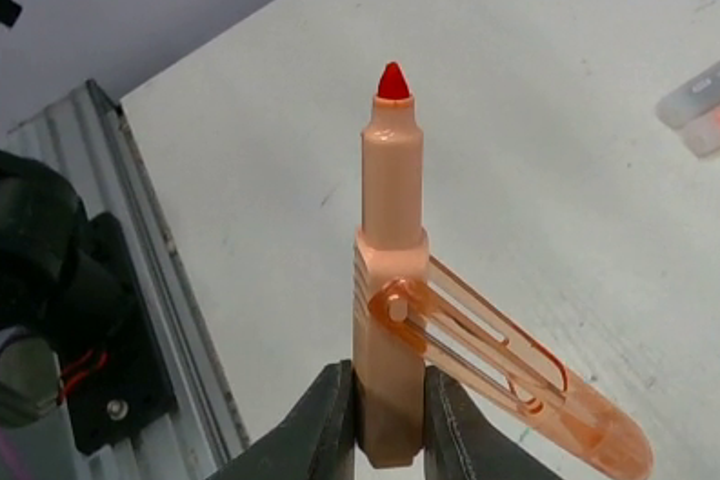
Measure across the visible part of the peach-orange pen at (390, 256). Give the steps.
Actual size: about 7.2 cm
Edge pixels: (384, 466), (397, 66)
Apparent size = sqrt((397 - 384)^2 + (466 - 66)^2) = 400 px
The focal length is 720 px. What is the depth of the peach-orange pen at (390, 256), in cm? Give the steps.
Depth = focal length * actual size / apparent size = 720 * 7.2 / 400 = 13.0 cm
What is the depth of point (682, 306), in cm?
38.8
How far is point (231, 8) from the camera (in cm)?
71.0
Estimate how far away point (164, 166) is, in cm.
59.9
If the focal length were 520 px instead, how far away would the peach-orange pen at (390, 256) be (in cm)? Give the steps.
Depth = focal length * actual size / apparent size = 520 * 7.2 / 400 = 9.4 cm
